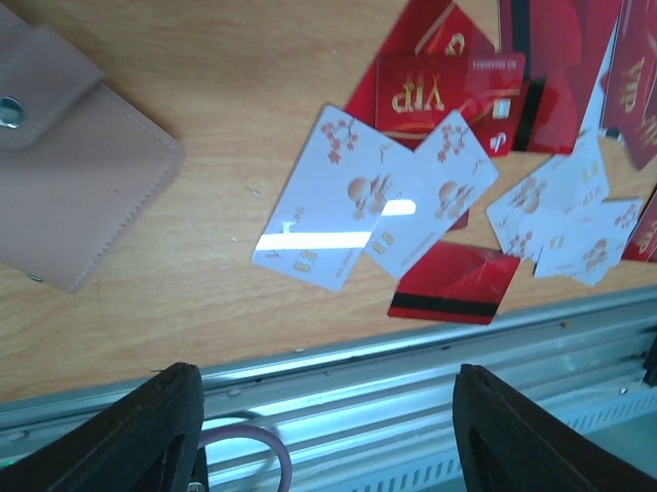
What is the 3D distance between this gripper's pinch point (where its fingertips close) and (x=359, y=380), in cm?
18.2

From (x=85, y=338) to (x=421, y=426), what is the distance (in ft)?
0.78

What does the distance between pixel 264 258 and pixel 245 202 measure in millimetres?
32

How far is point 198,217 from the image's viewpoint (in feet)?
0.60

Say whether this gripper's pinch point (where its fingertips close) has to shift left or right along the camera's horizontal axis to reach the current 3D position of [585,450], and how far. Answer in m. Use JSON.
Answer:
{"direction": "right", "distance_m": 0.038}

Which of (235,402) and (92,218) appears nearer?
(92,218)

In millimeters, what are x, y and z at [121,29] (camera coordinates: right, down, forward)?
(-75, -79, 146)

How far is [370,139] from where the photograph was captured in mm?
196

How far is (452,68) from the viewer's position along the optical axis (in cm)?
19.6

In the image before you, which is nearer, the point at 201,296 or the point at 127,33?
the point at 127,33

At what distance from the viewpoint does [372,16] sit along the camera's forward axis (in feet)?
0.57

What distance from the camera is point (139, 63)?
0.15m

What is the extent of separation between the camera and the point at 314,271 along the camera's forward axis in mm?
216

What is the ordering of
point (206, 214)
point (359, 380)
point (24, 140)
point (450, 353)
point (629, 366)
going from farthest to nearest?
point (629, 366)
point (450, 353)
point (359, 380)
point (206, 214)
point (24, 140)

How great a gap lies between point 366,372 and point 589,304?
0.645 feet

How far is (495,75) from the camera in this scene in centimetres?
20.6

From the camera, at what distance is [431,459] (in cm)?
32.2

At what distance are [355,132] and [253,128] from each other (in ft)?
0.16

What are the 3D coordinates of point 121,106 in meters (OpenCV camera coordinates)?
(-0.074, -0.050, 0.146)

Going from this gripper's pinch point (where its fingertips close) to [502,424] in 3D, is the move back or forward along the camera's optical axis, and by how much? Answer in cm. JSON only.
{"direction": "back", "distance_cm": 2.2}

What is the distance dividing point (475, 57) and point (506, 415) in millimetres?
182

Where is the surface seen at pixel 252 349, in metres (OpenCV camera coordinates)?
(-0.041, 0.059, 0.224)

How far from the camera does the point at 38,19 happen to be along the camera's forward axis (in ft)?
0.45

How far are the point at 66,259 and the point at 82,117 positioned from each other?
0.180 ft

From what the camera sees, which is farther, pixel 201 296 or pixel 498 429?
pixel 201 296

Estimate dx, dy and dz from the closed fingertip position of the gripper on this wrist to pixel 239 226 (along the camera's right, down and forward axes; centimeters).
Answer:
(-4.2, -4.2, 9.7)

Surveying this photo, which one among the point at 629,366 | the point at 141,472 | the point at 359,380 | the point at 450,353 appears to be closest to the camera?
the point at 141,472
